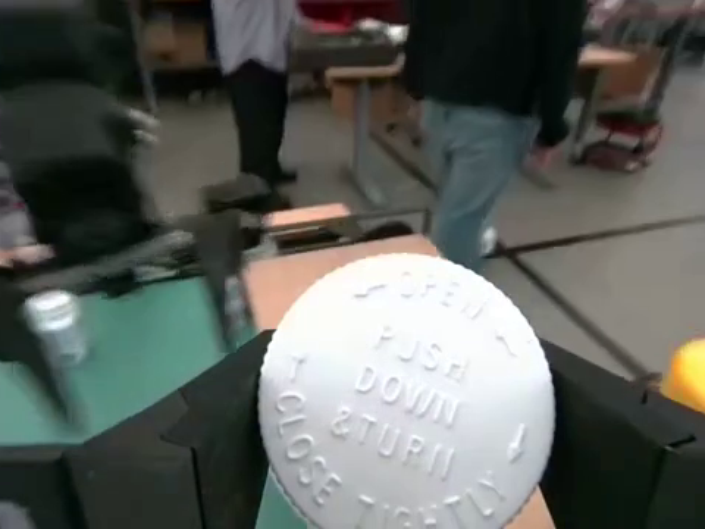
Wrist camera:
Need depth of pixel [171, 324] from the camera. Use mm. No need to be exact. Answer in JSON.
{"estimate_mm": 603}
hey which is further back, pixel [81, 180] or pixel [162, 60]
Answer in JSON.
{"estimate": "pixel [162, 60]"}
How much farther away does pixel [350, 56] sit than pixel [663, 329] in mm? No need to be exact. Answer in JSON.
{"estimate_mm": 386}
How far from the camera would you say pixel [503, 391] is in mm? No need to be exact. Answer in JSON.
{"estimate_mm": 77}
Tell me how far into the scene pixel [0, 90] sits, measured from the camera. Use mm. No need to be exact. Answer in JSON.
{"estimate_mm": 229}
